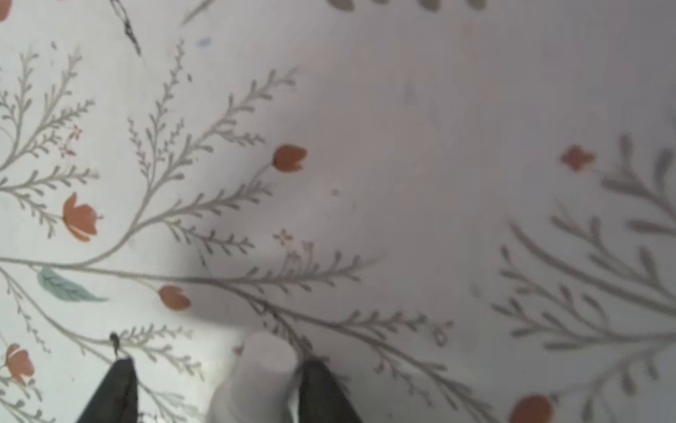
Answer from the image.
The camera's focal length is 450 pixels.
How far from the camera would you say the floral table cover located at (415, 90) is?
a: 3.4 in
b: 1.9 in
a
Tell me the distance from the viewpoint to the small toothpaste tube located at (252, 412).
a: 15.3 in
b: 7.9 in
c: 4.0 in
c
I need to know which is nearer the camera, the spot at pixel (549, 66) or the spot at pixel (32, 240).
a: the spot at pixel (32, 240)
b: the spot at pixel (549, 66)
b
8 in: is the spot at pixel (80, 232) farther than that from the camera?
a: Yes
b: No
b
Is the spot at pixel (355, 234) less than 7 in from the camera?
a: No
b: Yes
b
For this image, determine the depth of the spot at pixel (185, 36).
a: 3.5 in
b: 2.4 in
a
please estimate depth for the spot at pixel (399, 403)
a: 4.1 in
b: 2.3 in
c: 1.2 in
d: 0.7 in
a
